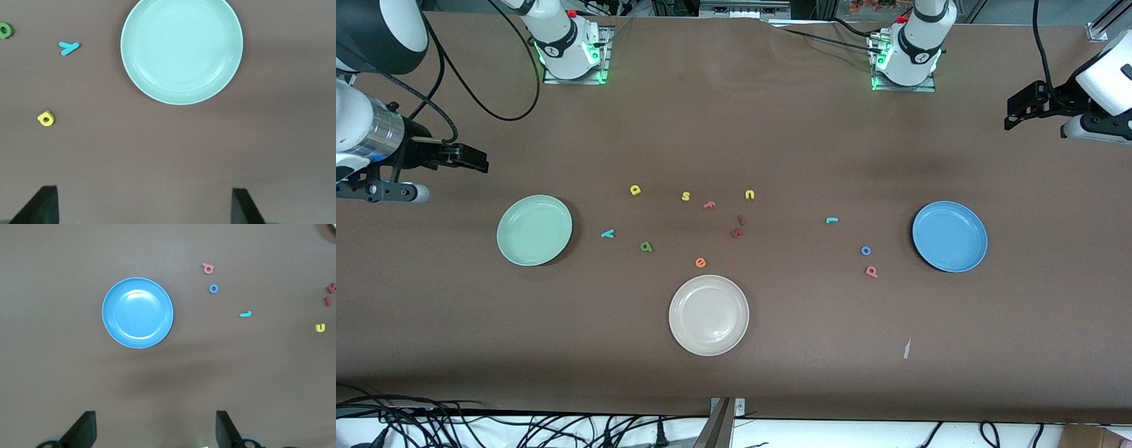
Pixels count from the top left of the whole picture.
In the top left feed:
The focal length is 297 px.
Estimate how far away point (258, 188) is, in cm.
59.3
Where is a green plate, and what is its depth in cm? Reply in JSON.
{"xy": [182, 45], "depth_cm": 49.9}
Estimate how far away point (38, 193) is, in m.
0.140
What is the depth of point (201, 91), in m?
0.515
